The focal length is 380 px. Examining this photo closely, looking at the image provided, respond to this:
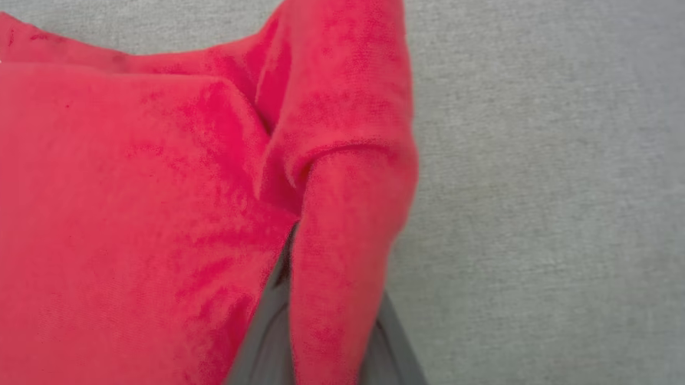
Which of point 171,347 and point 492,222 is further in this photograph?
point 492,222

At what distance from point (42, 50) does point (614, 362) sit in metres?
0.287

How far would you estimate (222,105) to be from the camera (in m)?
0.148

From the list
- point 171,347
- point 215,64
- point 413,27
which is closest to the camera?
point 171,347

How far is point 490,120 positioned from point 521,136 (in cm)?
1.5

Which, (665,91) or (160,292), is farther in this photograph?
(665,91)

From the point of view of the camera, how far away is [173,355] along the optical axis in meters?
0.132

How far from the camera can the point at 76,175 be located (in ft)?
0.476

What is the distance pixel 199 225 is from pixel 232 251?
0.017 meters

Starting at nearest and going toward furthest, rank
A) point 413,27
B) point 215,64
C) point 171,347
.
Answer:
1. point 171,347
2. point 215,64
3. point 413,27

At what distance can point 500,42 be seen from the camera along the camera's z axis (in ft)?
0.610

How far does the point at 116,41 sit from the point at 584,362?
25.7cm

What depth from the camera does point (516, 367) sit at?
15.6 cm

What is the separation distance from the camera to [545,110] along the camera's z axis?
7.05 inches

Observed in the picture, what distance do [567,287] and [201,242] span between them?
15.3cm

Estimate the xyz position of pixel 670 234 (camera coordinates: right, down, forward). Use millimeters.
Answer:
(145, 19, 169)

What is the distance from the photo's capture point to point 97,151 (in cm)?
14.7

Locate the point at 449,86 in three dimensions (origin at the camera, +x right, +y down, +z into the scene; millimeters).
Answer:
(49, -49, 179)

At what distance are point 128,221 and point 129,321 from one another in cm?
3.9

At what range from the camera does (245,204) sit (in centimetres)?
14.0

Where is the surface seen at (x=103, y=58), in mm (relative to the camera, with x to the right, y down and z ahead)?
(-110, -62, 167)

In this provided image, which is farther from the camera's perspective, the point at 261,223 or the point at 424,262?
the point at 424,262

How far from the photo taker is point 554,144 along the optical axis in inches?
6.92
